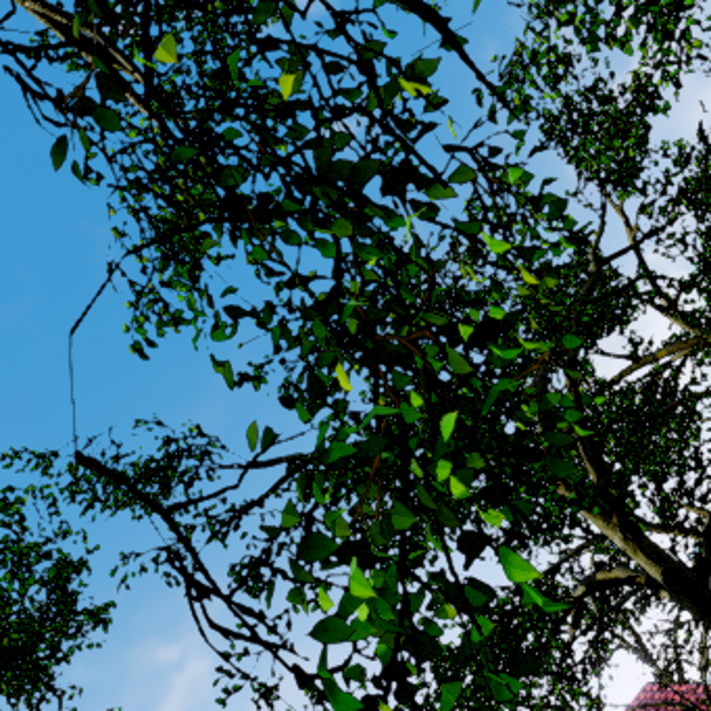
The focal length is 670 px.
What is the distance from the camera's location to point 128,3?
1.92 m

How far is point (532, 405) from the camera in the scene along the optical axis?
4.15 m

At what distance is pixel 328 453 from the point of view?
85.9 inches

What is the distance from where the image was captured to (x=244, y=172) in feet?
9.87

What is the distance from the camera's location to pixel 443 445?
2141mm

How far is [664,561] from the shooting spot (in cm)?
1024

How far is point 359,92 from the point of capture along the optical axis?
9.94 ft

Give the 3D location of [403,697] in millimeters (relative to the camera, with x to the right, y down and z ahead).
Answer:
(165, 1152, 2492)

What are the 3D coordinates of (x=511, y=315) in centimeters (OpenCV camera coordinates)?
(67, -19, 286)

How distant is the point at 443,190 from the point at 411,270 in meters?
0.35

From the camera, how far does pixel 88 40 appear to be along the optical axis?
6616 mm

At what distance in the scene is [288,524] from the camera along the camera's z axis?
88.3 inches

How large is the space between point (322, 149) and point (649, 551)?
32.8 ft

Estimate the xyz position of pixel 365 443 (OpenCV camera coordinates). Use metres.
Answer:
(0.05, 0.39, 3.30)

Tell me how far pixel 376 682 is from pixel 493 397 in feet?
7.40
